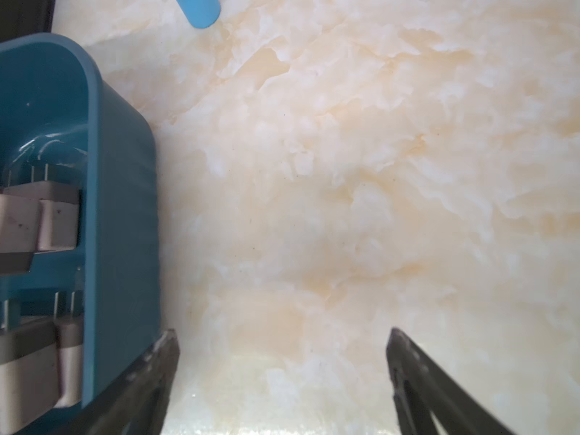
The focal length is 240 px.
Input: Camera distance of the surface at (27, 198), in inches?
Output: approx. 6.1 in
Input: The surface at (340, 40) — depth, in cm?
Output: approx. 17.8 cm
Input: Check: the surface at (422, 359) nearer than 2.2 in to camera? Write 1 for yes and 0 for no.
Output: 0
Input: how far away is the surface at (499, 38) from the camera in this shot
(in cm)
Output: approx. 16.2 cm
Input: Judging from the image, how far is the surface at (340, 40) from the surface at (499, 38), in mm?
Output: approx. 103 mm
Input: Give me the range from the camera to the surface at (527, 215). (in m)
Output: approx. 0.145 m
